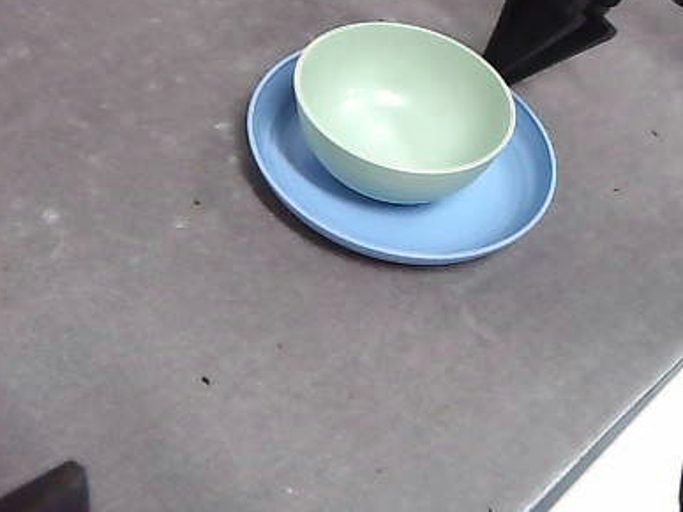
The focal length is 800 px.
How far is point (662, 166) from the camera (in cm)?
58.2
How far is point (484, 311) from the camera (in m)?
0.47
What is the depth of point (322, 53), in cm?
50.0
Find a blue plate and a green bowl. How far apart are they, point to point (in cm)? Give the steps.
Blue plate: pixel (466, 225), depth: about 49.6 cm
Green bowl: pixel (406, 117), depth: about 54.3 cm
Gap in the image plane: about 8.5 cm
Depth gap = 54.3 - 49.6 = 4.7 cm
Total distance = sqrt(gap in the image plane^2 + depth gap^2) = sqrt(8.5^2 + 4.7^2) = 9.7 cm
